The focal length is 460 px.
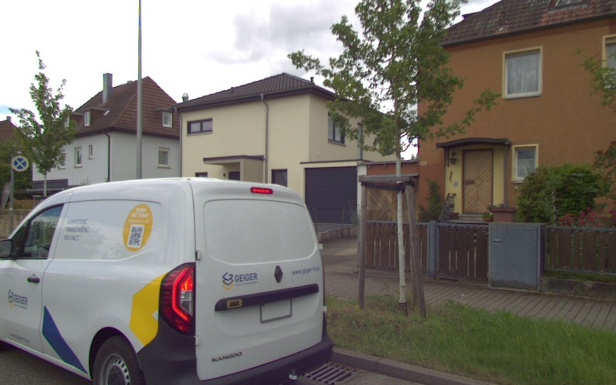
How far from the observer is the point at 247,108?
23491mm

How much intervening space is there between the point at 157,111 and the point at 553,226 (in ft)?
102

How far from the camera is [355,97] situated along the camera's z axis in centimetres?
571

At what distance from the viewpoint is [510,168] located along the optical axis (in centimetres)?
1580

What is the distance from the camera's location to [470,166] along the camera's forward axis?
54.7 ft

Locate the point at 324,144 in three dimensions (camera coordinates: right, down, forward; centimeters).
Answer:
(73, -227, 2284)

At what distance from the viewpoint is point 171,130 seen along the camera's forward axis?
34.7 meters

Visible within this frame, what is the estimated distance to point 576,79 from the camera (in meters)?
15.0

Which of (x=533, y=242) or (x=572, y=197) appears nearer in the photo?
(x=533, y=242)

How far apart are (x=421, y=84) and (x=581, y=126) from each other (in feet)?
37.4

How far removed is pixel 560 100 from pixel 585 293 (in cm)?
956

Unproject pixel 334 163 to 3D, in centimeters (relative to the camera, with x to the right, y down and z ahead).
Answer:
(108, -119, 1995)

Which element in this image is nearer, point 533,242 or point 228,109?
point 533,242

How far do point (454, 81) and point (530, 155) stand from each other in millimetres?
11546

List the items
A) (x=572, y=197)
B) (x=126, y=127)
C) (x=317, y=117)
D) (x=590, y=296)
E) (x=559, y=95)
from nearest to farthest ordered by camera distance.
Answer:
(x=590, y=296), (x=572, y=197), (x=559, y=95), (x=317, y=117), (x=126, y=127)

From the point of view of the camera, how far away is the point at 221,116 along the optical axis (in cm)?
2435

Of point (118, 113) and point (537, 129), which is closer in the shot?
point (537, 129)

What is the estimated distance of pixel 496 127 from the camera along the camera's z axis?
16014 millimetres

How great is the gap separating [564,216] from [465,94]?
861 centimetres

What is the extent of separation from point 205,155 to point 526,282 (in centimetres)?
1962

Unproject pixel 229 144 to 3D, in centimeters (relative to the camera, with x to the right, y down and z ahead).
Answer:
(-416, -243, 2406)

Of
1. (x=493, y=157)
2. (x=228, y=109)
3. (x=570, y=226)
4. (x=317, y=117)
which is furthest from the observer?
(x=228, y=109)

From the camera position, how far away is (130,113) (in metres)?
32.3
